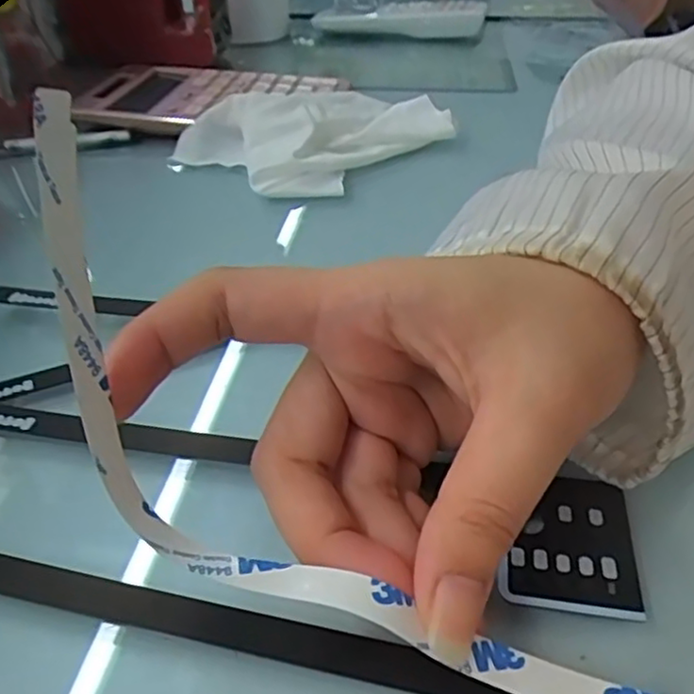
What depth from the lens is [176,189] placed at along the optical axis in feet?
1.370

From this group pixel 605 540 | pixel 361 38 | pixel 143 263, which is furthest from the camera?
pixel 361 38

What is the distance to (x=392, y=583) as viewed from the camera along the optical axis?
0.151 metres

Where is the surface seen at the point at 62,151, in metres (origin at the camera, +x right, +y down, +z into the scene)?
(-0.059, -0.041, 0.139)

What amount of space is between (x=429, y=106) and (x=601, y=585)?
0.334m

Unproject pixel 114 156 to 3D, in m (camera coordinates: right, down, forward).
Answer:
(-0.153, -0.125, 0.440)

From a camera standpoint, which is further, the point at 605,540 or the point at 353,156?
the point at 353,156

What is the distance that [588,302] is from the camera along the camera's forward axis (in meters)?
0.164

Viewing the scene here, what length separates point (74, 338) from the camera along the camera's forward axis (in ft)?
0.483

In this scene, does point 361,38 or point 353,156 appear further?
point 361,38

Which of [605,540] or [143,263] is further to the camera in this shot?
[143,263]

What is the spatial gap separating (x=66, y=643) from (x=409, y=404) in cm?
10.8

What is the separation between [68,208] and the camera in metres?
0.143

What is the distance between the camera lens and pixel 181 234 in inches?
17.23

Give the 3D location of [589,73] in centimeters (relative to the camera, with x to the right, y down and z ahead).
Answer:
(12.1, -13.7, 33.5)

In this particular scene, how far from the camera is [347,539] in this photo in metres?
0.160

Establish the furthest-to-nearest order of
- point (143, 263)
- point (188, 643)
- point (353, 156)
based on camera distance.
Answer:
point (143, 263)
point (353, 156)
point (188, 643)

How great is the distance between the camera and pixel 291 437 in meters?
0.172

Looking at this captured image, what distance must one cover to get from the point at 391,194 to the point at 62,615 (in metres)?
0.278

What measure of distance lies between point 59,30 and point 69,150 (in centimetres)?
53.5

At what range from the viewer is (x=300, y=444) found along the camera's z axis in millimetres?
172

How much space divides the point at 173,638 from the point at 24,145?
0.365 m

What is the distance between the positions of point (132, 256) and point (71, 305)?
12.37 inches
